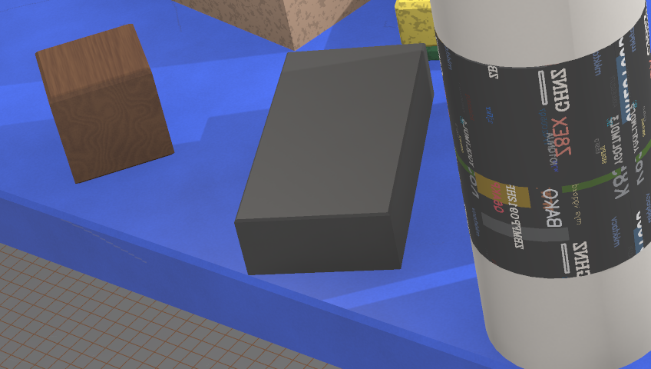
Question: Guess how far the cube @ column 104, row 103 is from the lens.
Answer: 670 mm.

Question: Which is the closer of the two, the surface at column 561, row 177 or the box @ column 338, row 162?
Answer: The surface at column 561, row 177.

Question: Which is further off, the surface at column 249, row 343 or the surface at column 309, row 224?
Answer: The surface at column 249, row 343.

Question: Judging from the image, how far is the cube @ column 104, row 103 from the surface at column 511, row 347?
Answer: 196 mm.

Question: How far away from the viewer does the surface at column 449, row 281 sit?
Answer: 601 mm.

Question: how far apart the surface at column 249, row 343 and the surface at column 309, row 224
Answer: 1355 mm.

